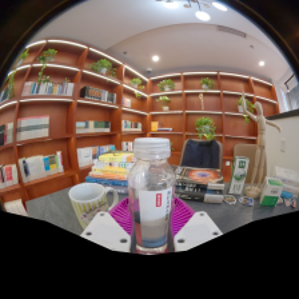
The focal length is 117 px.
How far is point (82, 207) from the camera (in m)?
0.155
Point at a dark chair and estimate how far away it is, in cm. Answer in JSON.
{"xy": [202, 154], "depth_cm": 89.1}
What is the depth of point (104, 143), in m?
1.832
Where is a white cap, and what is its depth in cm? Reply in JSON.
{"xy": [151, 146], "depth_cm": 10.8}
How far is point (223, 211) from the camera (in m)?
0.236
